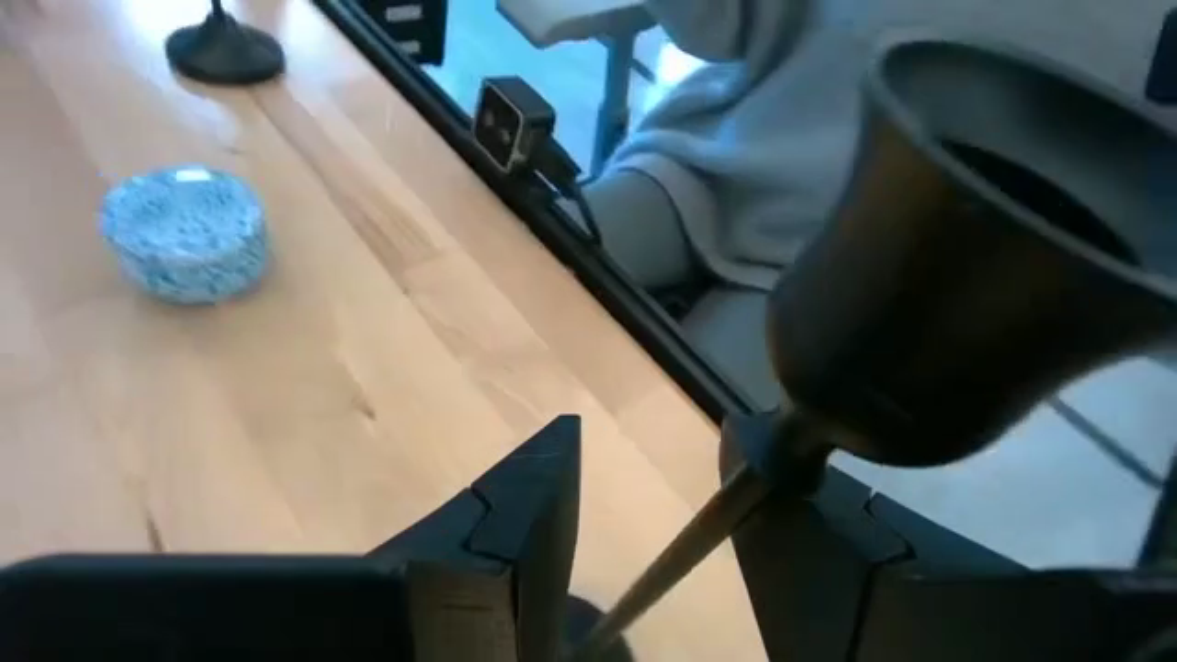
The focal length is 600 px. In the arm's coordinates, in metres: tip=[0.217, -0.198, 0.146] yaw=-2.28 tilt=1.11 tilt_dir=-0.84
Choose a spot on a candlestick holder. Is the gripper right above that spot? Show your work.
Candlestick holder: pixel (957, 260)
Going straight down, the gripper lands at: (649, 441)
Error right in the picture ≈ 0.005 m
Error up in the picture ≈ -0.021 m (measured in the arm's xy plane; from this camera angle, the point appears above the landing spot)
Picture right, in the arm's axes = (cos(yaw), sin(yaw)) = (cos(-2.28), sin(-2.28)) = (-0.651, -0.759)
Picture up, in the arm's axes = (-sin(yaw), cos(yaw)) = (0.759, -0.651)
Move = error right · picture right + error up · picture up = 0.005 · (-0.651, -0.759) + (-0.021) · (0.759, -0.651) = (-0.019, 0.010) m
Goal = tip + move = (0.217, -0.198) + (-0.019, 0.010) = (0.198, -0.188) m
Length of the move = √((-0.019)² + 0.010²) = 0.021 m
Lined up (within 0.02 m)? 0.021 ≥ 0.02, so no
